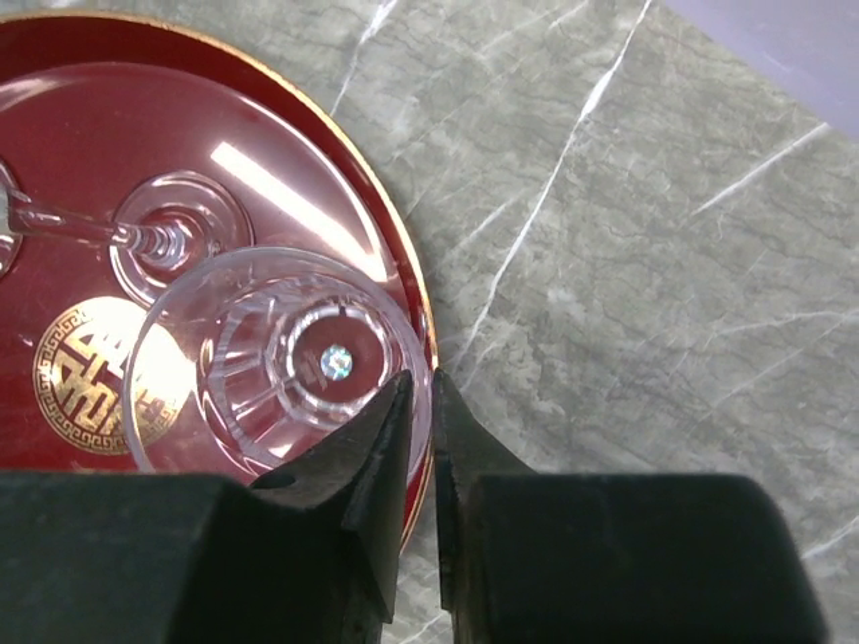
Question: How much more must the gripper move forward for its fingers to be level with the gold emblem?
Answer: Around 59 mm to go.

Question: How far is the gold emblem laterally from where the fingertips are?
Answer: 155 mm to the left, roughly.

